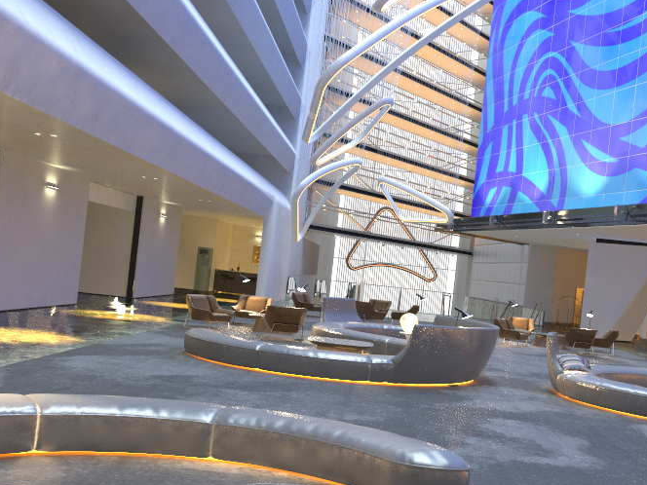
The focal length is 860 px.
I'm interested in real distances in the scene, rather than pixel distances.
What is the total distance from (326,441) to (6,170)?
14296 millimetres

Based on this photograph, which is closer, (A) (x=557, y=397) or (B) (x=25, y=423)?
(B) (x=25, y=423)

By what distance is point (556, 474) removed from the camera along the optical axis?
7889 mm

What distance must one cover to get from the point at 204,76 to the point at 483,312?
3836 cm

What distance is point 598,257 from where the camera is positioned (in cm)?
3491

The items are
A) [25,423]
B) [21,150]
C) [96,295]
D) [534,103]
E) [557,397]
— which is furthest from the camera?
[534,103]

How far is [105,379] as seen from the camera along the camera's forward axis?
36.4ft

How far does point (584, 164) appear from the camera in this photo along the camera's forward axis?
33065 mm

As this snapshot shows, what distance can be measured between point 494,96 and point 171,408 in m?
37.5

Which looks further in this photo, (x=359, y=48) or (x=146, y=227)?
(x=146, y=227)

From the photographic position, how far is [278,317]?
1890 cm

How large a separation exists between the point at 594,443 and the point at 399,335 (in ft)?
39.3

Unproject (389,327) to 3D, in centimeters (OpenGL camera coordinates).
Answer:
(166, -215, -2164)

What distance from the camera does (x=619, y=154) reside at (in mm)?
30686

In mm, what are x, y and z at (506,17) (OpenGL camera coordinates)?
(8962, 11057, -42130)

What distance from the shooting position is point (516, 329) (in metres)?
25.5

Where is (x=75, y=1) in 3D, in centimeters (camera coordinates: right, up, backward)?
(-521, 508, -1883)

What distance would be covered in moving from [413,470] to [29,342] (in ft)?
32.0

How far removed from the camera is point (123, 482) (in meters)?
6.31

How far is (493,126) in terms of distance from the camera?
42112mm

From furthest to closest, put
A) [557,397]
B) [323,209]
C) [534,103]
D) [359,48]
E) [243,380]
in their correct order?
[323,209] > [534,103] > [359,48] > [557,397] > [243,380]

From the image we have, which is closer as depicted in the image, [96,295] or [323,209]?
[96,295]

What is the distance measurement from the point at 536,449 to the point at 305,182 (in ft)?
87.7
